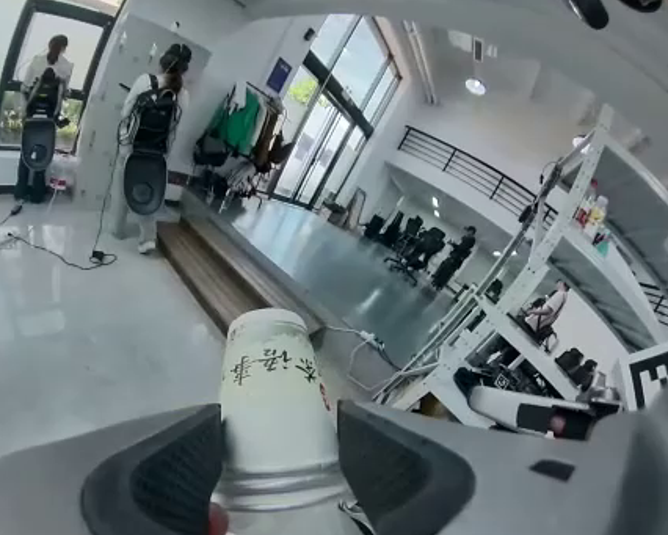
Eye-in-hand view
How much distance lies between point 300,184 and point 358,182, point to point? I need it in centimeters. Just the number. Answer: 219.4
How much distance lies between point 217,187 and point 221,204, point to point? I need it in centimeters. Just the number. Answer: 29.3
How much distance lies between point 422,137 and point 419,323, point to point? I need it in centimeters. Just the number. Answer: 653.1
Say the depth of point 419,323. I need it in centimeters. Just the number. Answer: 283.8
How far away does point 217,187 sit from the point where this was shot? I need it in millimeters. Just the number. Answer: 2724
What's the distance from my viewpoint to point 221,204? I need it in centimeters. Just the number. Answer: 265.0
